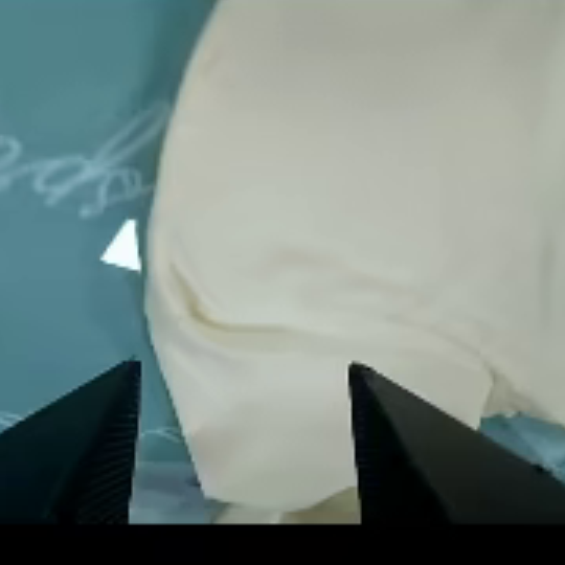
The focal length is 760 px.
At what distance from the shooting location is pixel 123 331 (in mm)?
265

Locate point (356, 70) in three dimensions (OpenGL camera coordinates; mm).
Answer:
(22, 64, -228)

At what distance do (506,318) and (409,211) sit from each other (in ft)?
0.30

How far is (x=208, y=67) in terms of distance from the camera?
0.21 meters

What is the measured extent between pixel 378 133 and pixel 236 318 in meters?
0.09

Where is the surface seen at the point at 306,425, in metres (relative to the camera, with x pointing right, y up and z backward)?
(0.010, -0.059, -0.312)

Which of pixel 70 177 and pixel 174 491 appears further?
pixel 174 491

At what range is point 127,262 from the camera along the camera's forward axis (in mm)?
247

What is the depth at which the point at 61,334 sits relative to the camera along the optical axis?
0.838ft

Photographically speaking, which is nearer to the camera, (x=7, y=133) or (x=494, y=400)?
(x=7, y=133)

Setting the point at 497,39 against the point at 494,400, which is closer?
the point at 497,39

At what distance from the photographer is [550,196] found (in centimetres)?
29.4

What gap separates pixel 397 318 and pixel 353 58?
0.12 m

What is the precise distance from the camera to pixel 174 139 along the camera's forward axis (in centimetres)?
22.4

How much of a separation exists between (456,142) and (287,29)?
79 mm

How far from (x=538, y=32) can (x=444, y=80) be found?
3.3cm

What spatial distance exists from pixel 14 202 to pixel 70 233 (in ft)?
0.07

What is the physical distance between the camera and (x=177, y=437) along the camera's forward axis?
0.31m

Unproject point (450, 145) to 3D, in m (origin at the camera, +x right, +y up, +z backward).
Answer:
(0.057, 0.047, -0.260)

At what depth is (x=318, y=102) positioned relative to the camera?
0.23m

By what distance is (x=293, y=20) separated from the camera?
8.31 inches
